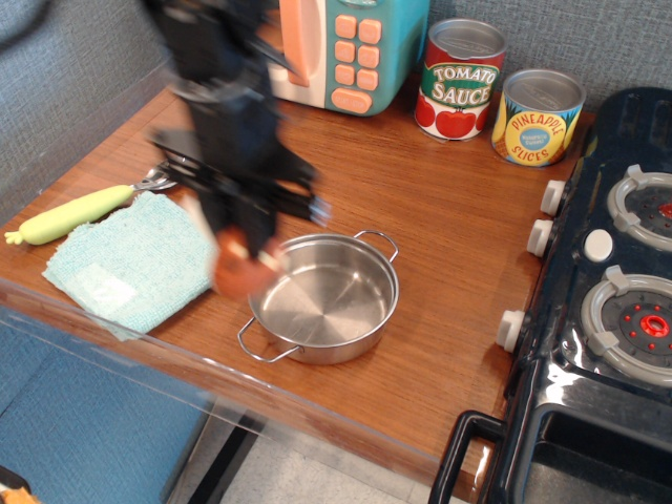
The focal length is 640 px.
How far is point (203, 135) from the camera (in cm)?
32.3
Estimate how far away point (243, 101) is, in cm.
31.3
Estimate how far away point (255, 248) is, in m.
0.362
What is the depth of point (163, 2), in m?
0.292
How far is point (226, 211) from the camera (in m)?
0.372
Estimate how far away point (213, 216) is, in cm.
36.2
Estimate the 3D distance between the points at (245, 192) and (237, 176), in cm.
2.0
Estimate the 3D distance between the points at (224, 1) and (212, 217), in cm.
12.1
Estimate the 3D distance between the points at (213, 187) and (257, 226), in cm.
3.4
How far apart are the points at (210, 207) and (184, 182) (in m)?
0.025
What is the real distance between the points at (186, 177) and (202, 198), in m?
0.014
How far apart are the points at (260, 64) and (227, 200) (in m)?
0.087
